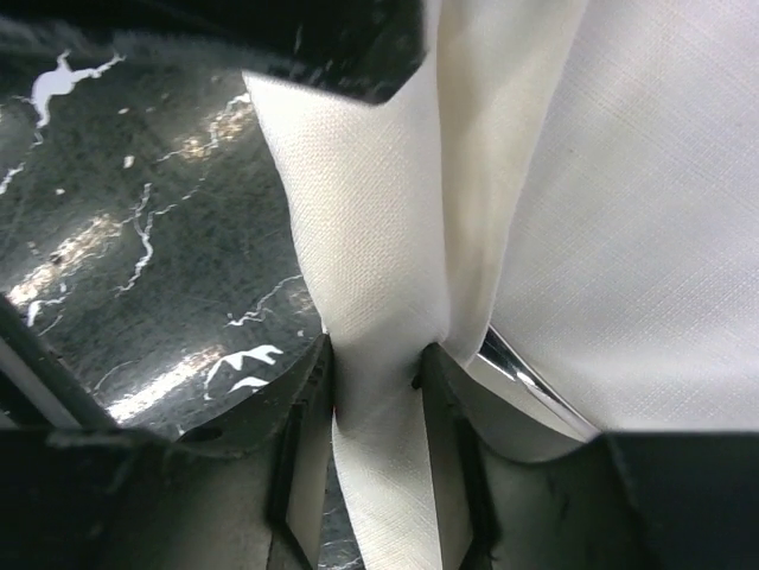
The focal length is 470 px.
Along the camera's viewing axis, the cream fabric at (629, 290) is 136 millimetres out.
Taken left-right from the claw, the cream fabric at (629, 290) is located 74 millimetres right.
